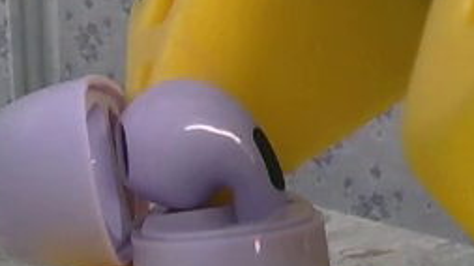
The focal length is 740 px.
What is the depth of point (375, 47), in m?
0.116
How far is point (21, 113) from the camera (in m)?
0.077
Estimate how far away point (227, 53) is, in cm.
10.3
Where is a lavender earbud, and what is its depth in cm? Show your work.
Position in the image: (192, 139)
Opposite edges: (120, 133), (278, 162)
Span in the image = sqrt((278 - 120)^2 + (162 - 133)^2) = 161 px
Actual span: about 1.7 cm
Distance from the camera = focal length * actual span / span in the image = 740 * 1.7 / 161 = 7.8 cm
